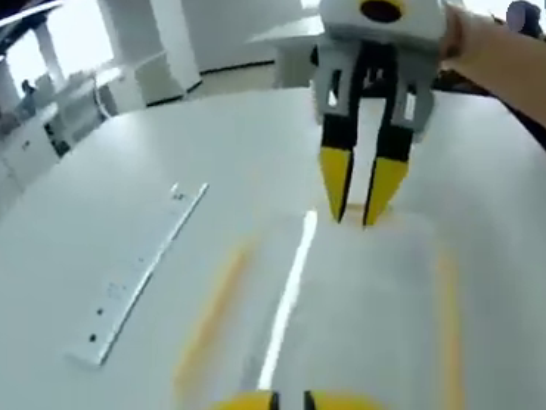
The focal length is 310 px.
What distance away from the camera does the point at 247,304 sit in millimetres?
268

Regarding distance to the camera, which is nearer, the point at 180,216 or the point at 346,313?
the point at 346,313

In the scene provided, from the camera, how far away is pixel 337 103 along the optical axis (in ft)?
0.631

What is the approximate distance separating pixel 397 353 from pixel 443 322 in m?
0.050

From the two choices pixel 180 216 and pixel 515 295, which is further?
pixel 180 216

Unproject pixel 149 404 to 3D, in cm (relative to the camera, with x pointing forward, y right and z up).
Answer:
(19.9, -10.3, -15.7)

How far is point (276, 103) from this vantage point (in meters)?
0.682

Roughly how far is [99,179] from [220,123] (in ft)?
0.912

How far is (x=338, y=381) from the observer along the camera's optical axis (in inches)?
7.69

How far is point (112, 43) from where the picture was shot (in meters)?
3.753

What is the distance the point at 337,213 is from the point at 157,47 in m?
4.535

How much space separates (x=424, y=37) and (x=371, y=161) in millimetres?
282

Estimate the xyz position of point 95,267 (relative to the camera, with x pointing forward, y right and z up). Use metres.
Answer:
(0.348, -0.230, -0.073)

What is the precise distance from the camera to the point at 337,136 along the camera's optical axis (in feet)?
0.633

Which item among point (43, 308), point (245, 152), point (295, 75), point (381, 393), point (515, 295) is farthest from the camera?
point (295, 75)

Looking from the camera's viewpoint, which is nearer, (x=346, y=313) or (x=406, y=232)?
(x=346, y=313)

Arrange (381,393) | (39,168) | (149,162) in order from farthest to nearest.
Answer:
(39,168) > (149,162) > (381,393)

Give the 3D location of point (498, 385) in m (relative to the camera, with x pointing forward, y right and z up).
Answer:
(0.157, 0.169, -0.129)

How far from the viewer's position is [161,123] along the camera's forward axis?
0.747 meters

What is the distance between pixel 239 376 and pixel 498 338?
215 millimetres

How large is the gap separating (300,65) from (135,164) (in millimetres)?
1917

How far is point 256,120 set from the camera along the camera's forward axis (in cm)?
62.2

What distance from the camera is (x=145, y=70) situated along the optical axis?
3780mm
